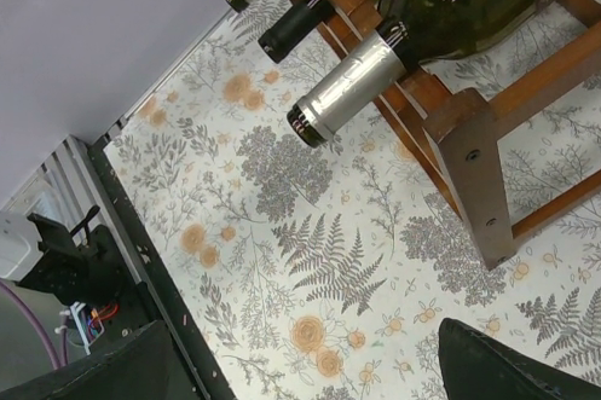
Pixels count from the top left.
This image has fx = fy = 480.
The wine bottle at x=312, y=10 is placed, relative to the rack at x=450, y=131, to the left in this shot.
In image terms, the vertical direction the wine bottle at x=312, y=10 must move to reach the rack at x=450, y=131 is down.
